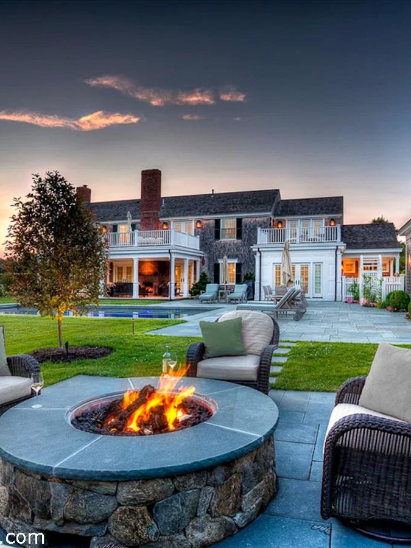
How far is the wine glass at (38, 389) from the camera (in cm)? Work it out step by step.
Edges: (37, 371), (37, 408)
Real size ≈ 31.5 cm
Apparent size = 408 - 371 = 37 px
Focal length ≈ 370 px
Depth = focal length * real size / apparent size = 370 * 31.5 / 37 = 315.0 cm
